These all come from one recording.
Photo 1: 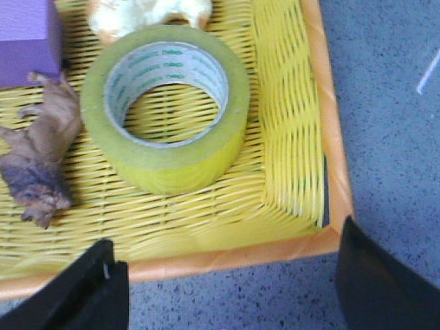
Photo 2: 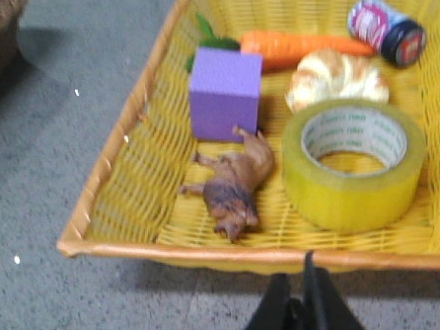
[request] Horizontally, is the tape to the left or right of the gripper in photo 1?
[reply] Left.
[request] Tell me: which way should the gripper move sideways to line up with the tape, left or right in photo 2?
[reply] Right.
